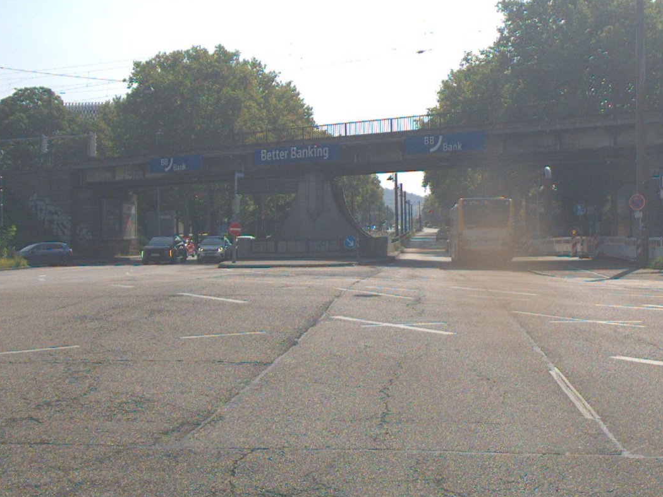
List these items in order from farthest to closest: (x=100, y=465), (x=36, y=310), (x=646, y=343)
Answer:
(x=36, y=310)
(x=646, y=343)
(x=100, y=465)

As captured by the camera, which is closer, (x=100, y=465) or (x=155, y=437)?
(x=100, y=465)

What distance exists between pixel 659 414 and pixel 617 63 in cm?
7399

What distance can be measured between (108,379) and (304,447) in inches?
145

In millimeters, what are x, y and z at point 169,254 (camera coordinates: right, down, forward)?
(-9279, 297, 59353)

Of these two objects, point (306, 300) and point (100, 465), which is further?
point (306, 300)

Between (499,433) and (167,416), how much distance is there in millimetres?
2754

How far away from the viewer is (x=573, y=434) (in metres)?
7.62

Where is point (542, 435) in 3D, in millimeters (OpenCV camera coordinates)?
(1576, 1330, 7569)

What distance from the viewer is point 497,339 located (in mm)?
13591

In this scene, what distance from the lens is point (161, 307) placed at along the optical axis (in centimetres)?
1837

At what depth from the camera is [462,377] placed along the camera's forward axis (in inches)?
410

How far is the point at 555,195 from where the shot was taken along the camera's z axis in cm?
7735

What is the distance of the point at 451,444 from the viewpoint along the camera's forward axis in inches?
288

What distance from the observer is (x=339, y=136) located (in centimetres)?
5867

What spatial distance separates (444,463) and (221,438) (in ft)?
5.94

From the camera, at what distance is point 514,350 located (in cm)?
1255

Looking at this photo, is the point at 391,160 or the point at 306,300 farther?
the point at 391,160

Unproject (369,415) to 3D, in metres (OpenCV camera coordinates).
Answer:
(0.32, 1.32, 8.46)

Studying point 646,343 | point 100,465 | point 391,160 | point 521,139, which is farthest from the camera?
point 391,160

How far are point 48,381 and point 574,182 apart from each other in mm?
70165

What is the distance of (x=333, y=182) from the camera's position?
6908 cm

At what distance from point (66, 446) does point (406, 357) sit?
524cm
